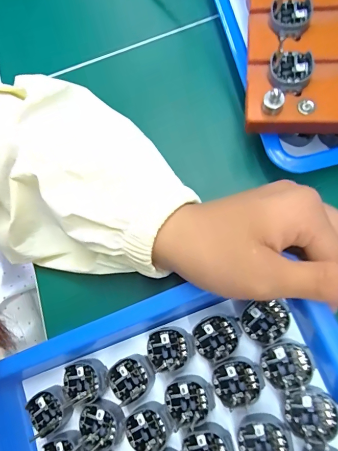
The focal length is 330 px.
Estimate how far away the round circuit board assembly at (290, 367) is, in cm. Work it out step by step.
Opposite edges: (260, 364), (313, 364)
True size ≈ 3.0 cm
Size in the image = 313 - 260 = 53 px
Depth = focal length × true size / size in the image = 330 × 3.0 / 53 = 18.7 cm
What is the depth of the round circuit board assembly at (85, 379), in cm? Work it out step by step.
Opposite edges: (85, 358), (85, 403)
True size ≈ 2.8 cm
Size in the image = 403 - 358 = 45 px
Depth = focal length × true size / size in the image = 330 × 2.8 / 45 = 20.5 cm
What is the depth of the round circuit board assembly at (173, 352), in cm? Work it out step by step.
Opposite edges: (146, 349), (194, 349)
True size ≈ 2.9 cm
Size in the image = 194 - 146 = 48 px
Depth = focal length × true size / size in the image = 330 × 2.9 / 48 = 19.9 cm
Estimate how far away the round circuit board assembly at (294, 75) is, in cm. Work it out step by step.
Opposite edges: (268, 70), (313, 70)
True size ≈ 2.7 cm
Size in the image = 313 - 268 = 45 px
Depth = focal length × true size / size in the image = 330 × 2.7 / 45 = 19.8 cm
